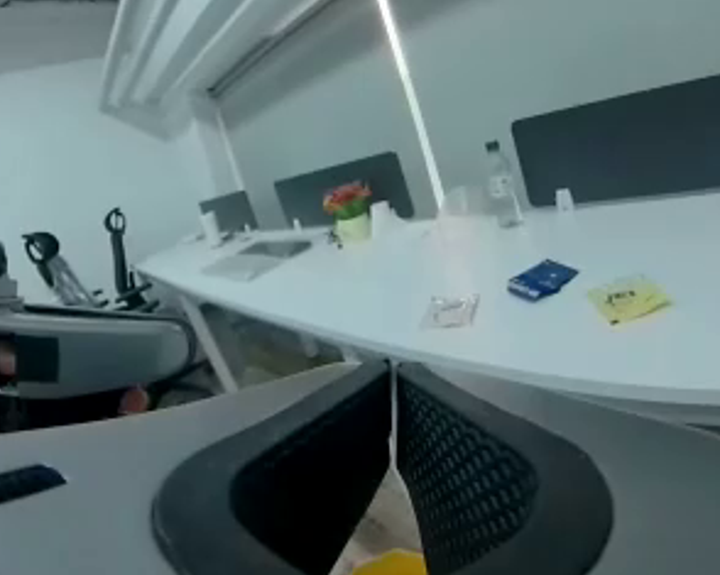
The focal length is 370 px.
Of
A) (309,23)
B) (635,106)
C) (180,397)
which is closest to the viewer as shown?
(635,106)

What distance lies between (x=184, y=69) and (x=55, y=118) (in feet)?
4.140

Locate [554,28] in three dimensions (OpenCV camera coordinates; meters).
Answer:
(0.577, -0.737, 0.817)

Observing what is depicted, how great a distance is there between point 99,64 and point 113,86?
45.2 centimetres

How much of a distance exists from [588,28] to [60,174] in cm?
355.2

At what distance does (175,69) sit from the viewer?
2.254 meters

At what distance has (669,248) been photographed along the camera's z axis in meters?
0.503

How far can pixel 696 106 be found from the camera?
0.507 m

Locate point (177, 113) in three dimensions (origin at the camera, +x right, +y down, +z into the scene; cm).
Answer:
(-151.9, -132.8, 263.6)

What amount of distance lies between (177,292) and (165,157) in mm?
2091

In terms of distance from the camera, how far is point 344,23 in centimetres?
134.8

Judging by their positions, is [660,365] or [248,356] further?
[248,356]

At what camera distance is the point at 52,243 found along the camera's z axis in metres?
1.733

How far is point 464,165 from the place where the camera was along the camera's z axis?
4.258ft

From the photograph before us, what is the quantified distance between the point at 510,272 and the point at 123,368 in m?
0.640

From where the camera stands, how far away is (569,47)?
0.822 m

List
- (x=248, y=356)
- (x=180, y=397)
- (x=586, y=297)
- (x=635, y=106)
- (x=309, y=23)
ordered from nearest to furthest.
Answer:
(x=586, y=297), (x=635, y=106), (x=309, y=23), (x=180, y=397), (x=248, y=356)

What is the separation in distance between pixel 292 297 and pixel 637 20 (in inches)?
46.43

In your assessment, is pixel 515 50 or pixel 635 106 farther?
pixel 515 50

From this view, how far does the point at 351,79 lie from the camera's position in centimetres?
147.5

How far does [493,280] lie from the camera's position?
66.4 centimetres

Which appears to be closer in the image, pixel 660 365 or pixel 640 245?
pixel 660 365

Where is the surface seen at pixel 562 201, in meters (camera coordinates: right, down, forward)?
(0.499, -0.193, 0.820)
